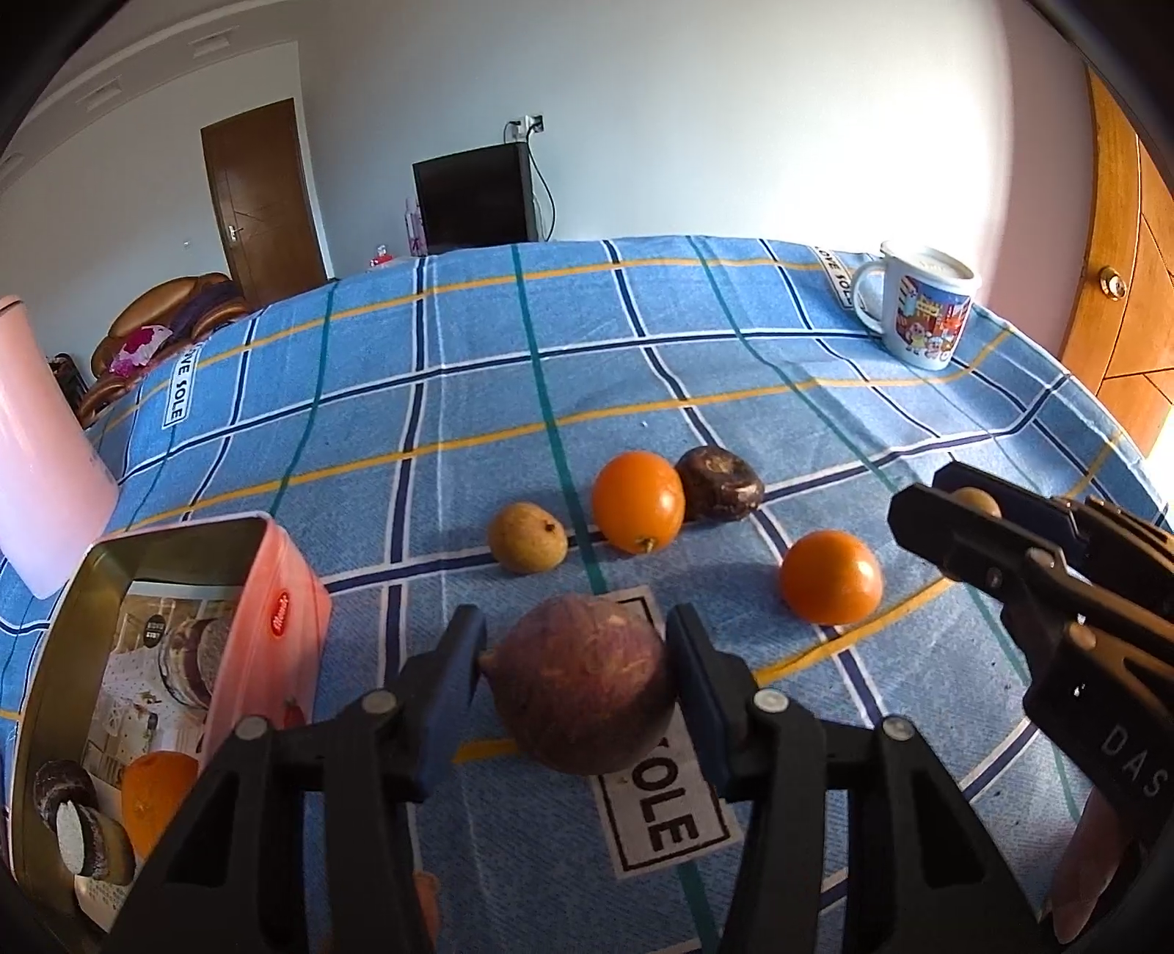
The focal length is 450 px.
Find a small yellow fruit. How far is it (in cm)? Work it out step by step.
Location: (527, 538)
Edge pixels: (498, 511), (555, 568)
Size in the image = sqrt((555 - 498)**2 + (568 - 511)**2) = 81 px
Actual size ~ 2.9 cm
Distance from the camera = focal length * actual size / size in the image = 450 * 2.9 / 81 = 16.1 cm
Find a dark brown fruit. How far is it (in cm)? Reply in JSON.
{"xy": [720, 485], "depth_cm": 16.8}
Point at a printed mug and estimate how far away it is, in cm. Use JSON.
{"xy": [921, 312], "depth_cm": 26.1}
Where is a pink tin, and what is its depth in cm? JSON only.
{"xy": [287, 588], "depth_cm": 13.1}
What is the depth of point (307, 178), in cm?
269.0
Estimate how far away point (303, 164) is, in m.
2.573
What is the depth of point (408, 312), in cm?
29.7
